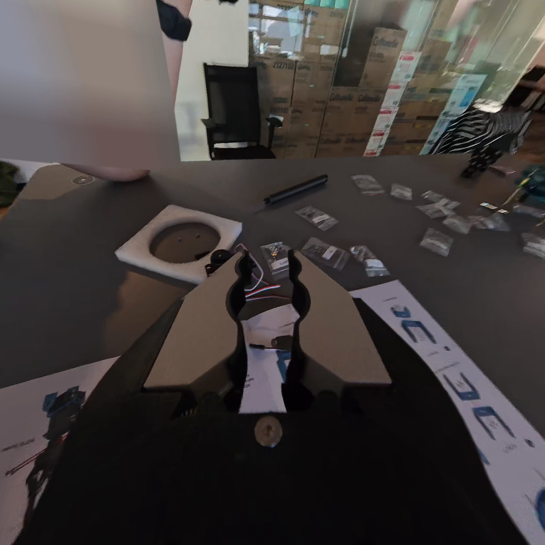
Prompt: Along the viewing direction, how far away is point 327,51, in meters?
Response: 2.105 meters.

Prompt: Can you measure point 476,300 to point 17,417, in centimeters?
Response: 47.2 centimeters.

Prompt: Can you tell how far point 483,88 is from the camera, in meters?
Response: 2.830 meters.

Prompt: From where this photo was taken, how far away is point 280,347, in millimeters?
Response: 217 millimeters.

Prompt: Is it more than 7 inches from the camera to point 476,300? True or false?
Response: True.

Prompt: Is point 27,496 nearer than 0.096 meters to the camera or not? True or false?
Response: False.

